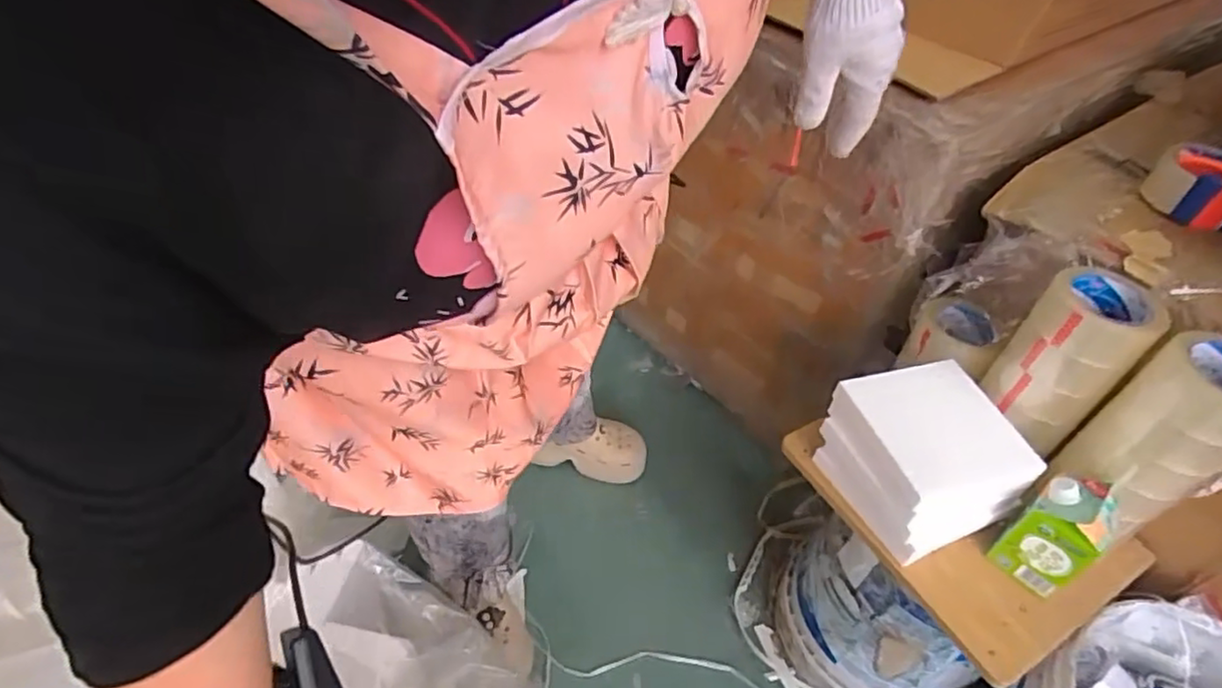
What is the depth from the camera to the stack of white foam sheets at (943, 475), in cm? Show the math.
Edges: (851, 378), (982, 528)
True size parallel to the image plane ≈ 23.6 cm
Size in the image = √((982 - 851)² + (528 - 378)²) = 199 px
Focal length ≈ 660 px
Depth = focal length · true size / size in the image = 660 · 23.6 / 199 = 78.3 cm
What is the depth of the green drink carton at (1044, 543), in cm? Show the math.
Edges: (1106, 483), (1018, 581)
True size parallel to the image plane ≈ 14.5 cm
Size in the image = √((1106 - 1018)² + (581 - 483)²) = 132 px
Depth = focal length · true size / size in the image = 660 · 14.5 / 132 = 72.5 cm
